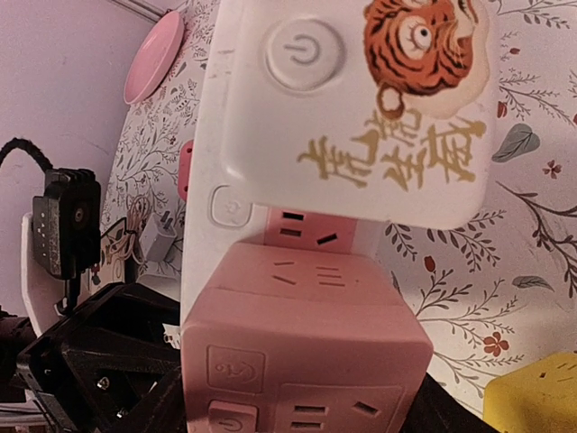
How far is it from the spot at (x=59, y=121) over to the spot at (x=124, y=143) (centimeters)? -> 17.9 centimeters
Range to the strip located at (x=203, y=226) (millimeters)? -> 114 millimeters
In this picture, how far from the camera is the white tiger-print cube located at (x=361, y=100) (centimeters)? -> 5.0 centimeters
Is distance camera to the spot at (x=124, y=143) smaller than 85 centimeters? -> yes
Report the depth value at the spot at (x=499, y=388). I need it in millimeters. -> 96 millimeters
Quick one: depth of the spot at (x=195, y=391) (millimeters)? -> 65 millimeters
